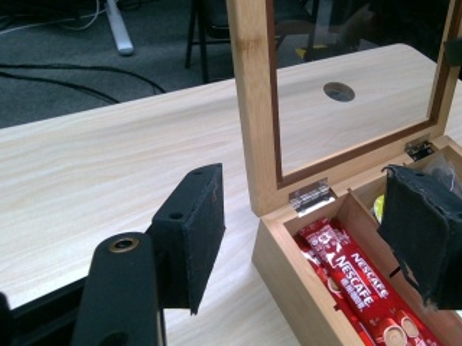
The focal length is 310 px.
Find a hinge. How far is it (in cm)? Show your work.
Position in the image: (314, 196)
Edge pixels: (306, 186), (316, 208)
Apparent size = √((316 - 306)² + (208 - 186)²) = 24 px
Actual size ≈ 1.9 cm
Distance = focal length · actual size / apparent size = 310 · 1.9 / 24 = 24.5 cm
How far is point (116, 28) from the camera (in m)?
1.57
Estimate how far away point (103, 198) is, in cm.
30.3
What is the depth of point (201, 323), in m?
0.25
